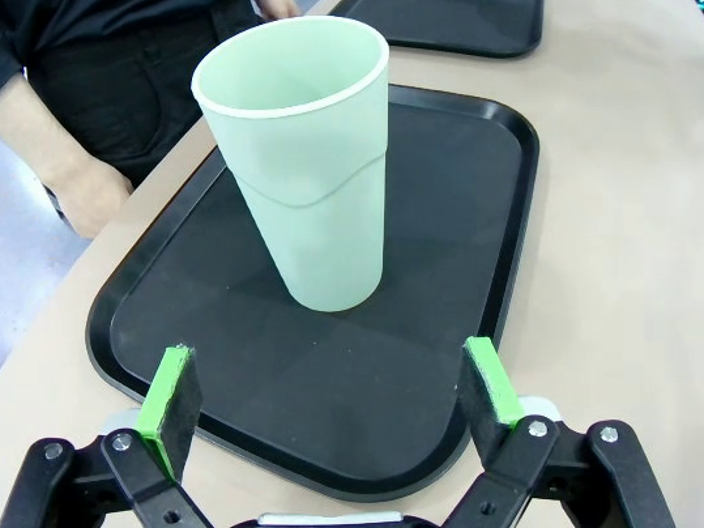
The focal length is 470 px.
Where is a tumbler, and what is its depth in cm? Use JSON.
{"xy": [301, 158], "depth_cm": 18.8}
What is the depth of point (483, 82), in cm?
44.5
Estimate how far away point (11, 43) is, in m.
0.385
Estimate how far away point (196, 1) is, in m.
0.468
